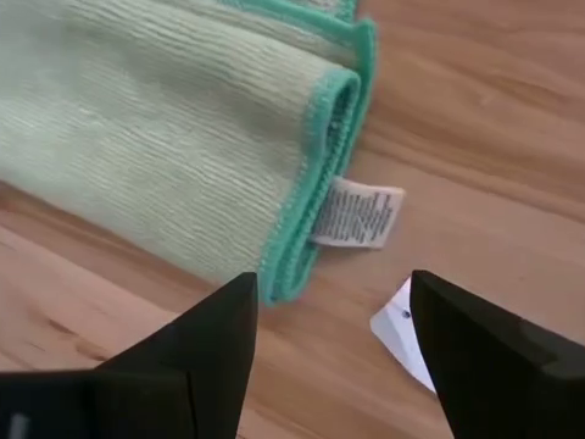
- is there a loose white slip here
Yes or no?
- yes
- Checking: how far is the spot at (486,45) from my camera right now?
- Somewhere near 109 millimetres.
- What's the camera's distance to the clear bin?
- I don't see a clear bin.
